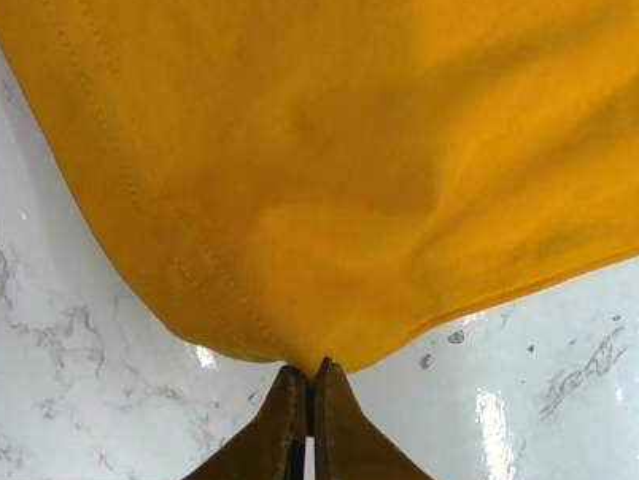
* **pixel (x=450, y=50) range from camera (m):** 0.164
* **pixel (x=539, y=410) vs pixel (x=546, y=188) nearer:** pixel (x=546, y=188)
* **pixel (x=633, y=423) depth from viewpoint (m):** 0.221
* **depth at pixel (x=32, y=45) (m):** 0.145
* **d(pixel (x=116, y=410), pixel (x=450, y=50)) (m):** 0.136
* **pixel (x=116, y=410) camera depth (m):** 0.178
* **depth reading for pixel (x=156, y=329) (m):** 0.173
